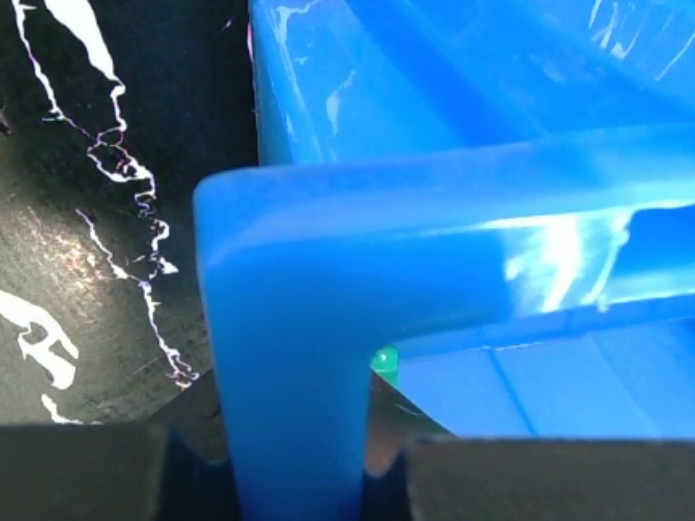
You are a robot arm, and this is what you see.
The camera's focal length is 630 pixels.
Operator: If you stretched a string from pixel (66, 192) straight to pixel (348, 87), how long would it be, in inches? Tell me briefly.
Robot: The distance is about 3.8 inches.
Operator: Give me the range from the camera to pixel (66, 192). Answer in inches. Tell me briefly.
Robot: About 6.4 inches.
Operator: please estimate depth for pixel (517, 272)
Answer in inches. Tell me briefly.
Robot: The depth is 2.2 inches.
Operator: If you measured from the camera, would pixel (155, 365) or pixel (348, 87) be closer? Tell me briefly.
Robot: Closer: pixel (348, 87)
